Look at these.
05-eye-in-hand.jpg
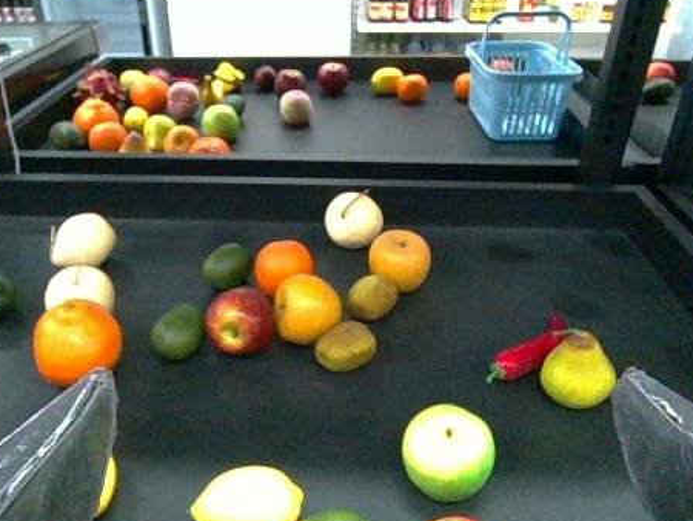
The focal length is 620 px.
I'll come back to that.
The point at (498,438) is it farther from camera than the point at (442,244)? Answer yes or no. No.
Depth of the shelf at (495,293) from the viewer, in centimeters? 86.1
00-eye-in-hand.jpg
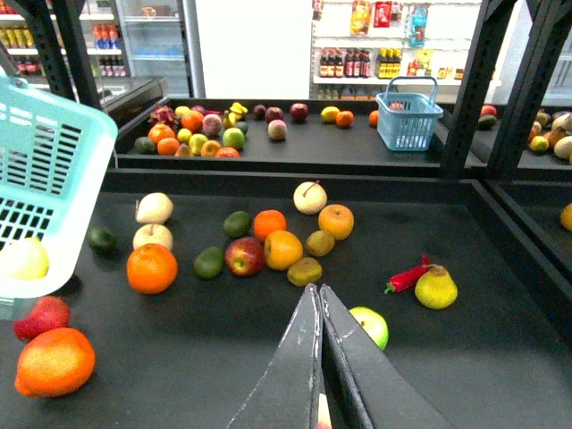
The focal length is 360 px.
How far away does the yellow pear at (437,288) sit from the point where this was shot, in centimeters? 64.7
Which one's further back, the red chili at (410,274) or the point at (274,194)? point at (274,194)
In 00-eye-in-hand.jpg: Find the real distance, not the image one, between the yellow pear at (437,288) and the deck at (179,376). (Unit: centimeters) 47.0
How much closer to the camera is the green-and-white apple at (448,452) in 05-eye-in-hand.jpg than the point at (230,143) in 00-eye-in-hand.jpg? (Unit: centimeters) 81.4
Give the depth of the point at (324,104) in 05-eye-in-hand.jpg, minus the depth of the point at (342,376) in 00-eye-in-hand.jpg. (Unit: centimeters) 151.9
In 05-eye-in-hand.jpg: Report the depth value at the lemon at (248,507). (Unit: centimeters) 49.9
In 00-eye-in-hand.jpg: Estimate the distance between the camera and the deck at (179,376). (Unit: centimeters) 55.8
